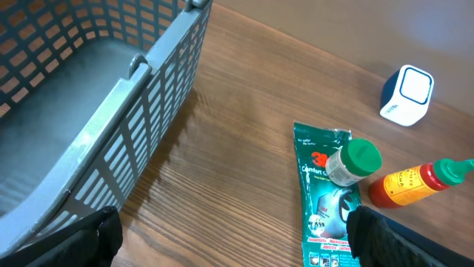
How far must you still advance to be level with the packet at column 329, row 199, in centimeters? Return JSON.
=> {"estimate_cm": 27.9}
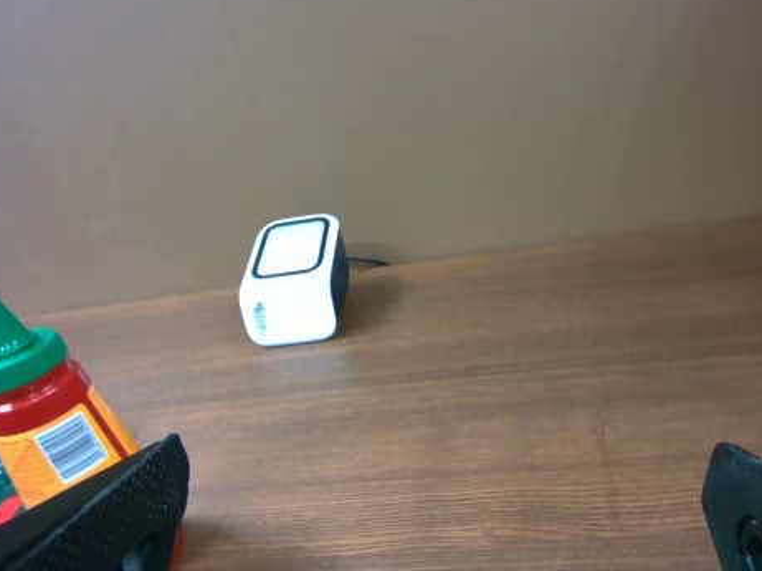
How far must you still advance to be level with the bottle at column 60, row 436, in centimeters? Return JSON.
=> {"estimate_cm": 5.4}
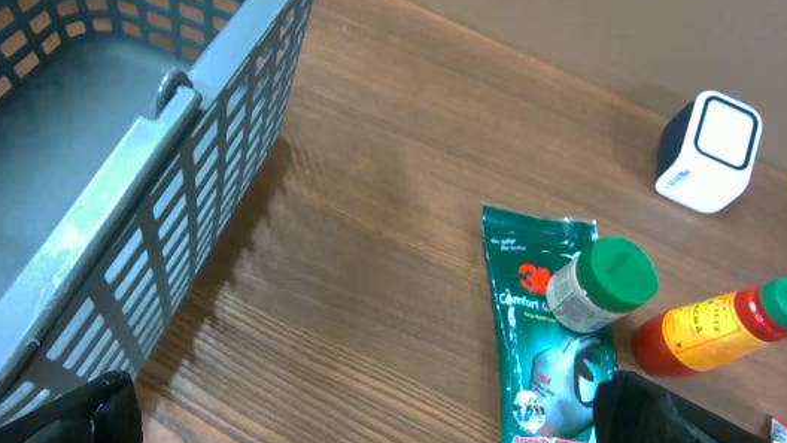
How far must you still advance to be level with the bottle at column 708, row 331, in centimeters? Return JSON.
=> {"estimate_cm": 25.9}
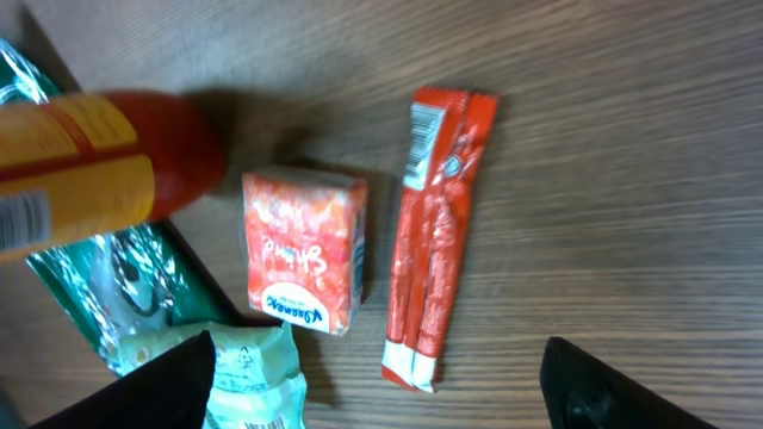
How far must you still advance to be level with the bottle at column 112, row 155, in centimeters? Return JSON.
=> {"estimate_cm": 7.0}
